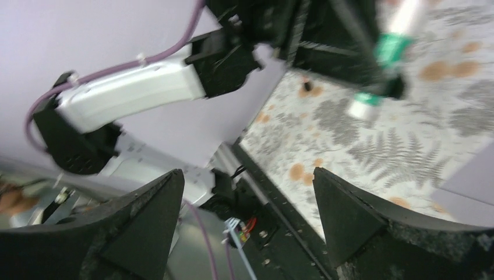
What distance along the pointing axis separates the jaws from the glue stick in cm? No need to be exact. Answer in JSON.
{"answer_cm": 7}

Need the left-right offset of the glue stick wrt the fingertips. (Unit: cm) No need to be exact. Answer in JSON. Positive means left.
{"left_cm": -10}

